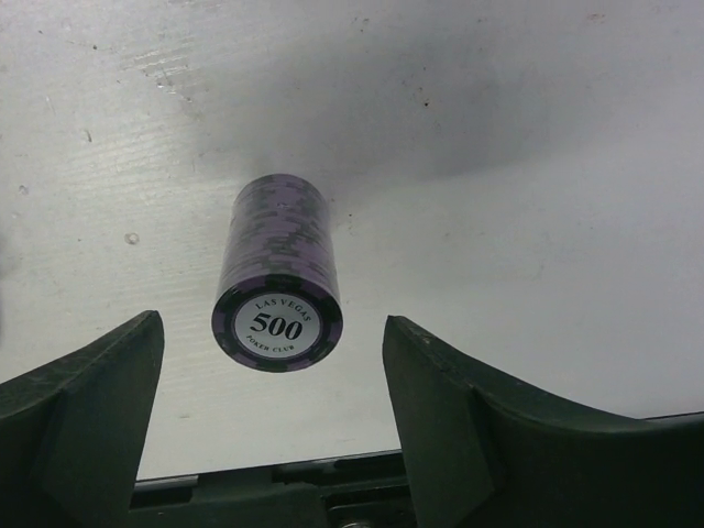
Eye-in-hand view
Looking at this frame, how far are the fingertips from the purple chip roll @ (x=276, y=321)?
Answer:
The purple chip roll @ (x=276, y=321) is 0.005 meters away.
